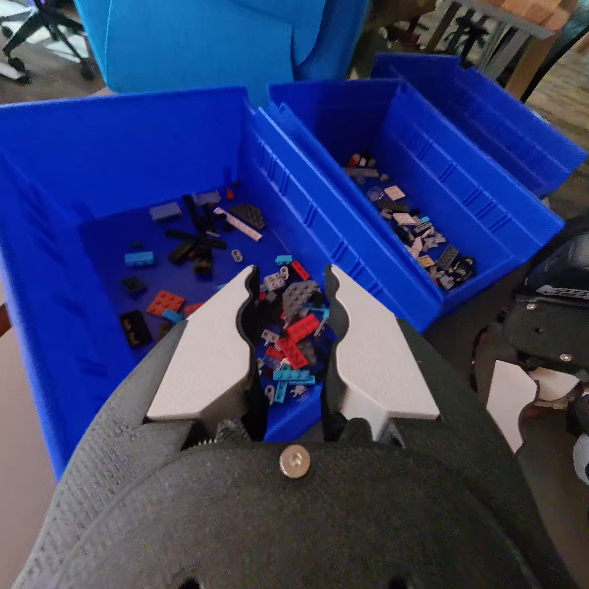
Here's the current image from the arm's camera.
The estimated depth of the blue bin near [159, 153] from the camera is 24.5 centimeters.
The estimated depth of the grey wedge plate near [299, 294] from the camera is 25.1 centimeters.
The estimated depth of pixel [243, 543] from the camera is 4.0 centimeters.
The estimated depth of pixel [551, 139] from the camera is 38.3 centimeters.
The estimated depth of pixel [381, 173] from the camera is 40.7 centimeters.
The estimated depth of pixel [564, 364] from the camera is 17.6 centimeters.
